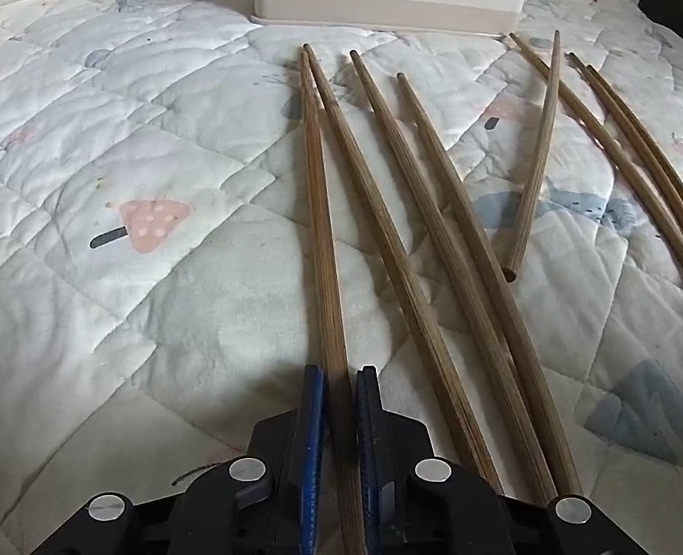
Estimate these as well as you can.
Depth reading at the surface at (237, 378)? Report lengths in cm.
12.7 cm
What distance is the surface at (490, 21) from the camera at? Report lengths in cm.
27.2 cm
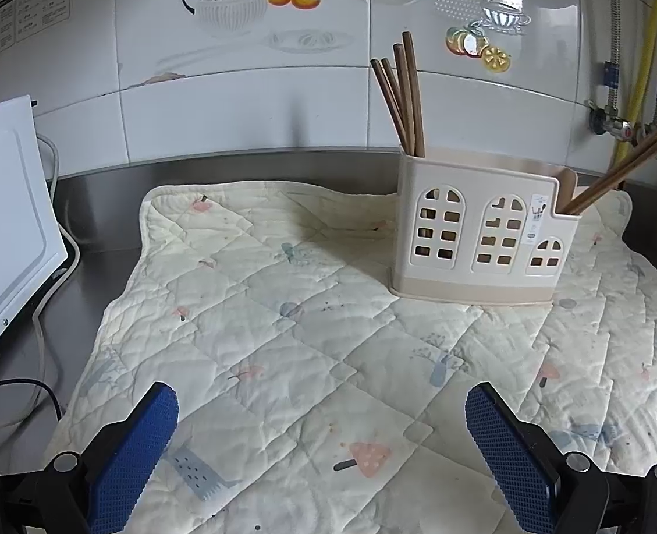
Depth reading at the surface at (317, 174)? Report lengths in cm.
44.6 cm
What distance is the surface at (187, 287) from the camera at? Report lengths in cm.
36.9 cm
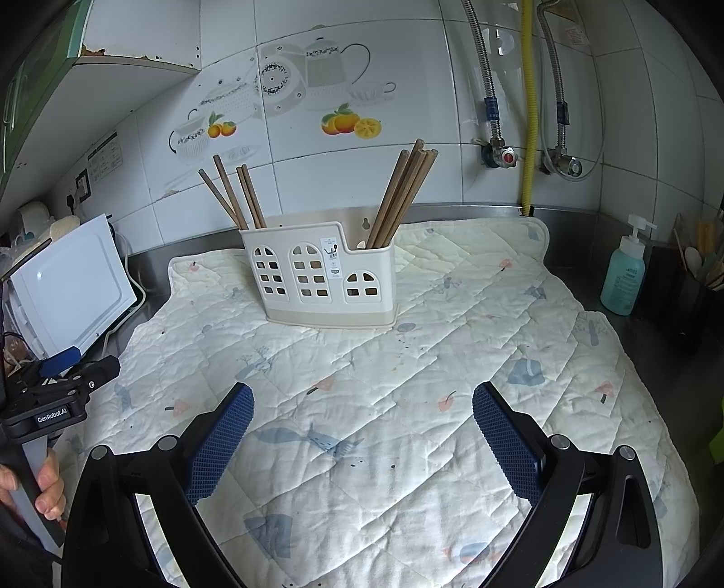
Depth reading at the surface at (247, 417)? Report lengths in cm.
9.3 cm
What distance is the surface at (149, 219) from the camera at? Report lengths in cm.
50.5 cm
